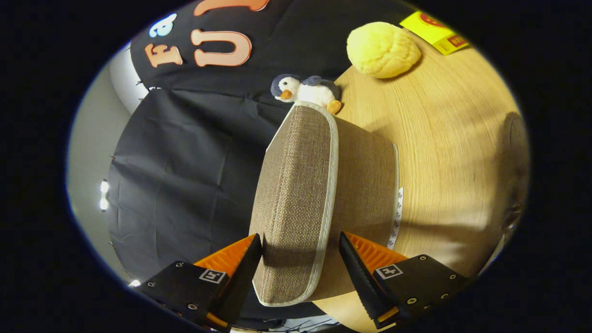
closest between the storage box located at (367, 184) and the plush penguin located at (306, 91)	the storage box
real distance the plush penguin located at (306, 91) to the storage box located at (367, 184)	369 millimeters
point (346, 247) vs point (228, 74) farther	point (228, 74)
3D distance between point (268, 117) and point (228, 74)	385 millimeters
